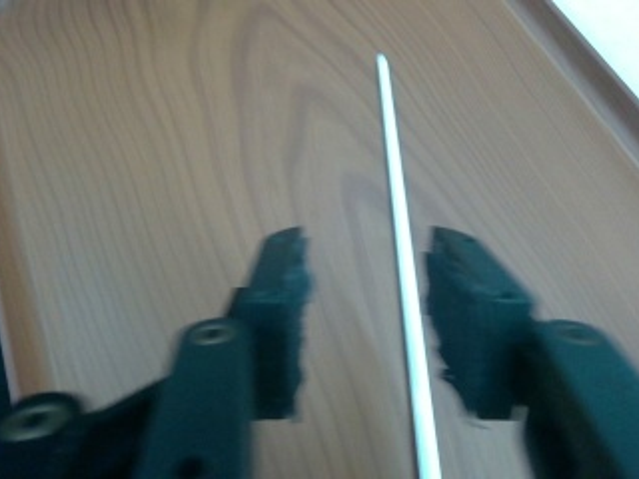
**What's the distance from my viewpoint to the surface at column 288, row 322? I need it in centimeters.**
approximately 7.6 cm

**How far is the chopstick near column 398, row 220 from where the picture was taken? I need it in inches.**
approximately 6.9 in

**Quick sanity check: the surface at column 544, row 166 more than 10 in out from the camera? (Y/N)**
N

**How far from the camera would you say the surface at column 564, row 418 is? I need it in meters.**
approximately 0.059 m

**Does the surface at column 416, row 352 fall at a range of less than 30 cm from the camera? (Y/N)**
Y

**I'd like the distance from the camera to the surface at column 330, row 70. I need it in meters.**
approximately 0.202 m

